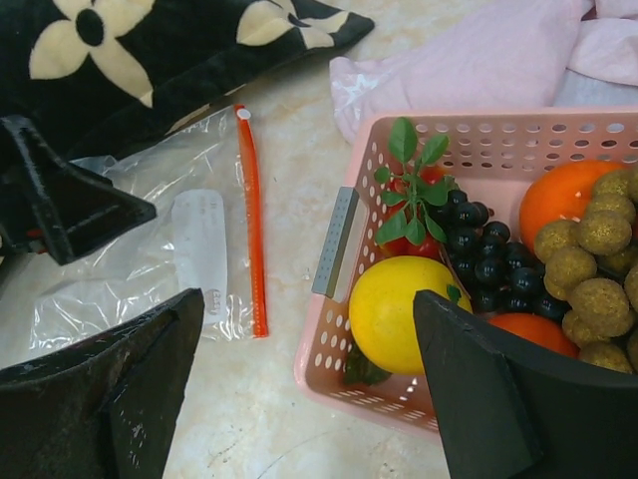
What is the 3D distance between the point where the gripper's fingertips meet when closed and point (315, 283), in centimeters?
11.5

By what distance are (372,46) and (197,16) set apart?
18.8cm

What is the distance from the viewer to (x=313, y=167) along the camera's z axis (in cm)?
40.6

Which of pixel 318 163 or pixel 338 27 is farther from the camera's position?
pixel 338 27

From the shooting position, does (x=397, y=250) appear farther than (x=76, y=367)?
Yes

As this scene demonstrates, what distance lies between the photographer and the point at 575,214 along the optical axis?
0.237 m

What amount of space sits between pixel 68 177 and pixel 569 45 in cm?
36.1

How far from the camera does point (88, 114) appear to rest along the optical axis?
446 millimetres

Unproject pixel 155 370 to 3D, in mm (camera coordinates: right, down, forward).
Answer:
(-44, 34, 103)

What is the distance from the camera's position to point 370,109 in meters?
0.359

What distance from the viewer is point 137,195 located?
50.2cm

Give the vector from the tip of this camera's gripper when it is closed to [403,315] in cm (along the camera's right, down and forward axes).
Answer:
(5.5, 2.5, 9.0)

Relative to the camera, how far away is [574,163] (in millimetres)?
255

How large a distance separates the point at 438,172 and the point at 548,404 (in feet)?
0.904

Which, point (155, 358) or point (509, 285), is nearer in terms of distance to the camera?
point (155, 358)

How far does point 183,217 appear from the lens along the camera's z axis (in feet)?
1.297

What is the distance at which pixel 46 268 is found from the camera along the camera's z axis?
1.712 ft

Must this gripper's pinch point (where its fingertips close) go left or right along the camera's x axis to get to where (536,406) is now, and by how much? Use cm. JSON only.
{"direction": "right", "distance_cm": 4.3}

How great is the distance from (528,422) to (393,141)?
0.240 m

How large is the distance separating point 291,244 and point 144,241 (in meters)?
0.200

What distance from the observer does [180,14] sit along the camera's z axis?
39.4cm

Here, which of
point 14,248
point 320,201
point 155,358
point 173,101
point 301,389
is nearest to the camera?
point 155,358

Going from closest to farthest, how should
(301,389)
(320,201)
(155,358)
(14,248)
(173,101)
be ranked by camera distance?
(155,358) → (301,389) → (14,248) → (320,201) → (173,101)

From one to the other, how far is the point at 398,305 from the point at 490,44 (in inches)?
8.27

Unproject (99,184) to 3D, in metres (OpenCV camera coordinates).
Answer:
(-0.163, -0.043, 0.287)

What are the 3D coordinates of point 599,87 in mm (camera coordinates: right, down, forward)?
(198, -109, 271)

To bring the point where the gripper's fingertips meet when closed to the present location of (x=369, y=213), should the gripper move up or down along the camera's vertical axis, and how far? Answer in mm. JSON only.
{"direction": "up", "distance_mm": 43}
